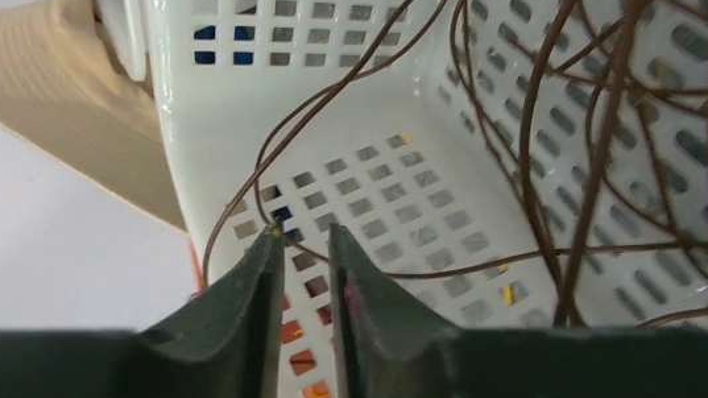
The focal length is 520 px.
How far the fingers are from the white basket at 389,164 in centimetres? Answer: 6.2 cm
